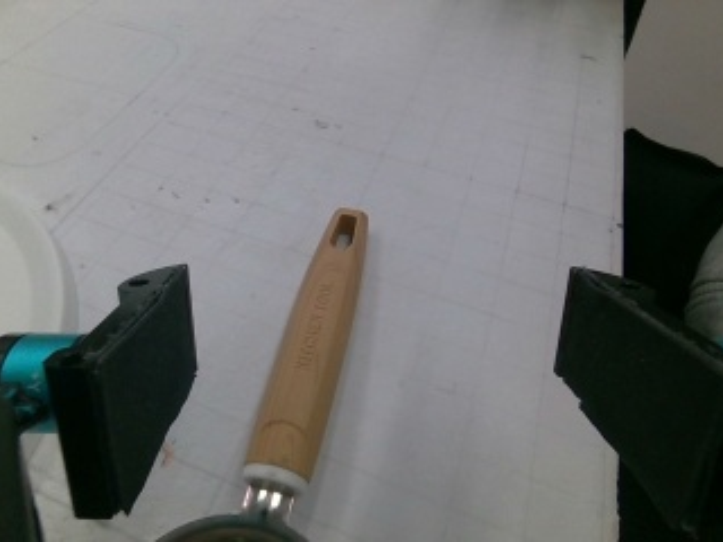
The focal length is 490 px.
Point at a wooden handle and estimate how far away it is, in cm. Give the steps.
Position in the image: (301, 382)
Opposite edges: (285, 332), (344, 349)
Size in pixels = sqrt((344 - 285)^2 + (349 - 332)^2) = 61 px
Real size ≈ 2.1 cm
Distance from the camera = focal length * real size / size in pixels = 490 * 2.1 / 61 = 16.9 cm
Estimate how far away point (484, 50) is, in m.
0.335
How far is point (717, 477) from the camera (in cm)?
6.5
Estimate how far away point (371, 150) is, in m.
0.265
